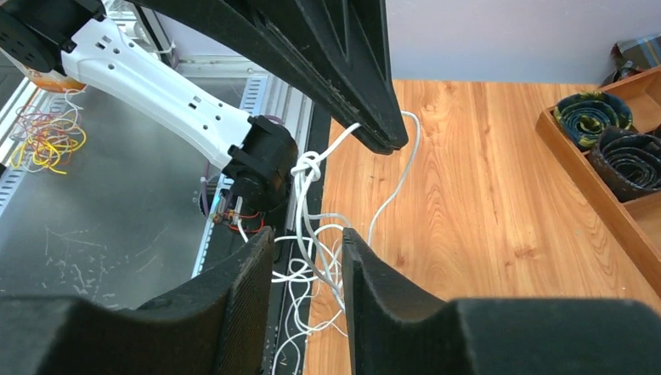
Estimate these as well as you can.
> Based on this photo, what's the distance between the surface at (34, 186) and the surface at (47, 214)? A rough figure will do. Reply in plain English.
Going straight from the surface at (34, 186) to the surface at (47, 214) covers 7 centimetres.
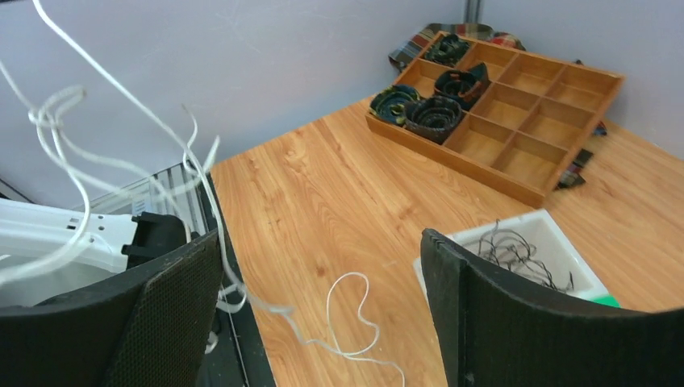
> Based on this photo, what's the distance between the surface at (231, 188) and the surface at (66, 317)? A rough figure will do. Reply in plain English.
Going straight from the surface at (231, 188) to the surface at (66, 317) covers 64 centimetres.
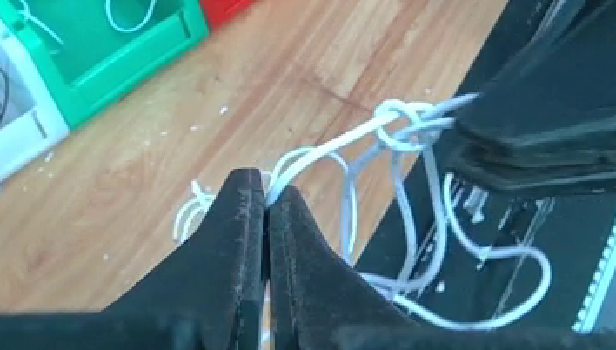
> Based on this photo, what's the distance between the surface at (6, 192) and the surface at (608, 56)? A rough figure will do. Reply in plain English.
Going straight from the surface at (6, 192) to the surface at (608, 56) covers 43 centimetres.
